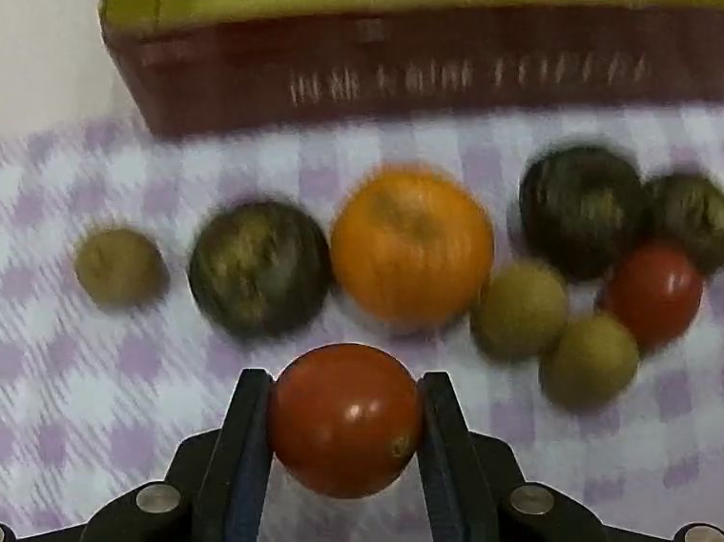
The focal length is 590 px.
the red tomato located at [346, 413] physical width	2.8 cm.
the red tomato located at [346, 413] depth from viewpoint	9.8 cm.
